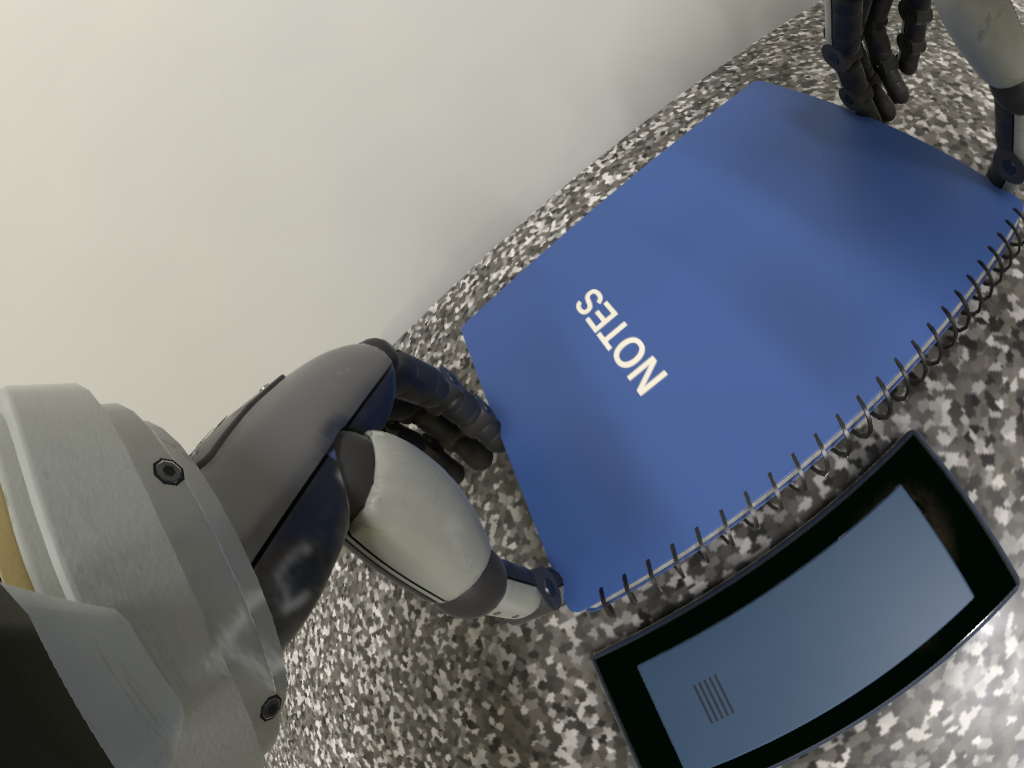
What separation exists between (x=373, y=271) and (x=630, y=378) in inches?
11.12

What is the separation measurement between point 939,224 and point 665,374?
0.369ft

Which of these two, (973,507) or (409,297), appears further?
(409,297)

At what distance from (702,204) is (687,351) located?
0.223 ft

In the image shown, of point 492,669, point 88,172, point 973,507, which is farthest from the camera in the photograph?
point 88,172

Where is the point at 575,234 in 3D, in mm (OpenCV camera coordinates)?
(30, -70, 193)

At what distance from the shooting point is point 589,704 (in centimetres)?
13.7

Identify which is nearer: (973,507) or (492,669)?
(973,507)

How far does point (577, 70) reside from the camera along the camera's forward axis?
11.04 inches

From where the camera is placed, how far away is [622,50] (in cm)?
27.4

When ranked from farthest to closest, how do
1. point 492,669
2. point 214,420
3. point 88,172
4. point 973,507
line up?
point 214,420, point 88,172, point 492,669, point 973,507

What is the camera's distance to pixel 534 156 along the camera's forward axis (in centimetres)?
32.6

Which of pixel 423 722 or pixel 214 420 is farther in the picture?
pixel 214 420

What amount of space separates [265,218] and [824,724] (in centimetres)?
43.0

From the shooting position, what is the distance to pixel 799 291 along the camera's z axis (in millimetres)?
112

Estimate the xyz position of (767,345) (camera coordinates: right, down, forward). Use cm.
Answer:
(7.7, -1.2, 11.4)

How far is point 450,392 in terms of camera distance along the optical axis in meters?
0.149

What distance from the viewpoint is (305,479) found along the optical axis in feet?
0.199

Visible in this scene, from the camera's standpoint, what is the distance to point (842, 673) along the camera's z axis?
82 mm

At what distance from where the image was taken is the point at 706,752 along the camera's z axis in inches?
3.72

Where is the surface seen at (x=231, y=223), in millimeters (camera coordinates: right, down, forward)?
(-224, -128, 277)

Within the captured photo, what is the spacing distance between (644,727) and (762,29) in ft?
1.759

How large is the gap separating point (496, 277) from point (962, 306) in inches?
10.65
